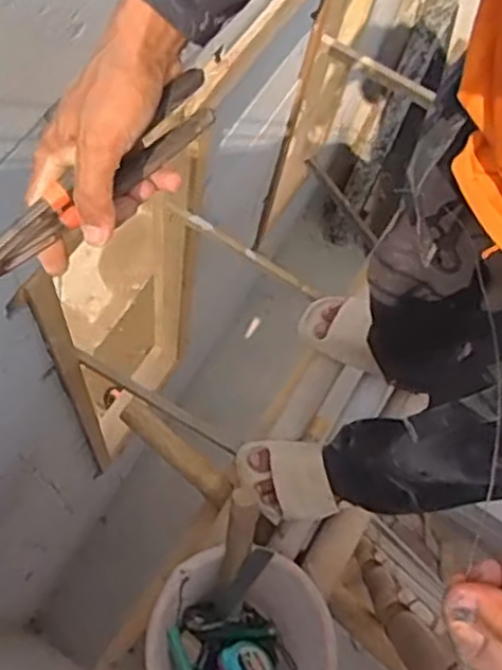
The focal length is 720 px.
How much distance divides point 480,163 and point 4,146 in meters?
0.467

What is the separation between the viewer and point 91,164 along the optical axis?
0.398m

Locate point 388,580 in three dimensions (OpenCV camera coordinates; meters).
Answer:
(0.275, 0.490, 1.585)

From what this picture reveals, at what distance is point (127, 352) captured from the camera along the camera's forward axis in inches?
106.51

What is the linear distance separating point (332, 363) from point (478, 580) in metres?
0.978

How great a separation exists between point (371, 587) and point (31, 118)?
47.58 inches

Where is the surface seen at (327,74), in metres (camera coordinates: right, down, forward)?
(0.263, -0.886, 2.388)

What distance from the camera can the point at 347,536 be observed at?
1.291 m

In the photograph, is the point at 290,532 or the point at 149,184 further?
the point at 290,532

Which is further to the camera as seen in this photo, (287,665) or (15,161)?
(287,665)

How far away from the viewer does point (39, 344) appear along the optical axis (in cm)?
120.4

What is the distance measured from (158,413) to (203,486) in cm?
15.4

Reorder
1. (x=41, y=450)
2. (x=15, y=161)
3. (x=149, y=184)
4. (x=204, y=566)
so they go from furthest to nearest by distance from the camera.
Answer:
(x=41, y=450) → (x=204, y=566) → (x=15, y=161) → (x=149, y=184)

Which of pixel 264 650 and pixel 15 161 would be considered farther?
pixel 264 650

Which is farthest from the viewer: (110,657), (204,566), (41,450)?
(41,450)

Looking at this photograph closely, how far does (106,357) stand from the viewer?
2.713 m

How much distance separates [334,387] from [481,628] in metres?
0.968

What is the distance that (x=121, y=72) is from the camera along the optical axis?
0.394 metres

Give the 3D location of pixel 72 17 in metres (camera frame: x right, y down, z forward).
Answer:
(-0.179, -0.317, 0.680)

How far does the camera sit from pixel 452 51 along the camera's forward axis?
2667 mm

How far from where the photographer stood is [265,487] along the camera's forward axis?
1.276m

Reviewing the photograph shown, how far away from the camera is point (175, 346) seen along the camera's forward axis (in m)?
2.399

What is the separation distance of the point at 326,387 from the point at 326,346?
0.253 ft
